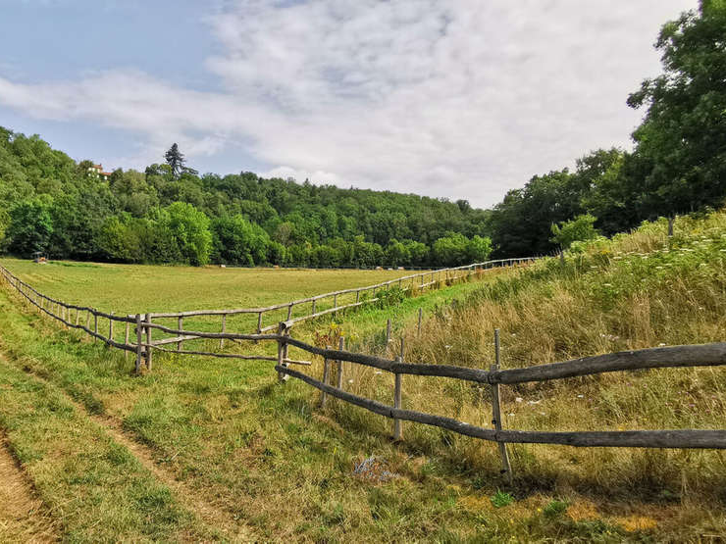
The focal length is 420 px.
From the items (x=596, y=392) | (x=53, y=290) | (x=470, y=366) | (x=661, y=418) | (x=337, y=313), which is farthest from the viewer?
(x=53, y=290)

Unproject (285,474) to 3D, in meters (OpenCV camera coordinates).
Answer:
(-0.99, 2.45, 5.01)

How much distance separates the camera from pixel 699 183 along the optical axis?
1871cm

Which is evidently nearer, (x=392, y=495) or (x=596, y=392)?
(x=392, y=495)

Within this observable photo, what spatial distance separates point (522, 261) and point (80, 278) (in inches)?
1754

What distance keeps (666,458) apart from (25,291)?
3181cm

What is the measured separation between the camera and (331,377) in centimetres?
770

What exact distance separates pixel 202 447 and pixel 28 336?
11.8 metres

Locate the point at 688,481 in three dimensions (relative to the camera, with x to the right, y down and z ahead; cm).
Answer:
(255, 172, 408)

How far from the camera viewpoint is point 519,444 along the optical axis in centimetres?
518

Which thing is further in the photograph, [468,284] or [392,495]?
[468,284]

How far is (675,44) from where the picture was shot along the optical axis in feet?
60.9

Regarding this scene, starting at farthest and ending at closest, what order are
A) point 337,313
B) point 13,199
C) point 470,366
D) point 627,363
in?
point 13,199, point 337,313, point 470,366, point 627,363

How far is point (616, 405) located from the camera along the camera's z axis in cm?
539

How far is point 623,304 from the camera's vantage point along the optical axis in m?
7.92

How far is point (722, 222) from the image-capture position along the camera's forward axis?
10387 mm

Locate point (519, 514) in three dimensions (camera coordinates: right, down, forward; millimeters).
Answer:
(1282, 2119, 4046)

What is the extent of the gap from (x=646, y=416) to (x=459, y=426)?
1.85 m

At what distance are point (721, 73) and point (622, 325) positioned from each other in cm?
1429

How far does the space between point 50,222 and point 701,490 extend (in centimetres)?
8499

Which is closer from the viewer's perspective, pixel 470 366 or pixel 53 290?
pixel 470 366

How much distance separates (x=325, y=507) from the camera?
436cm

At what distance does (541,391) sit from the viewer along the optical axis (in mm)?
6441
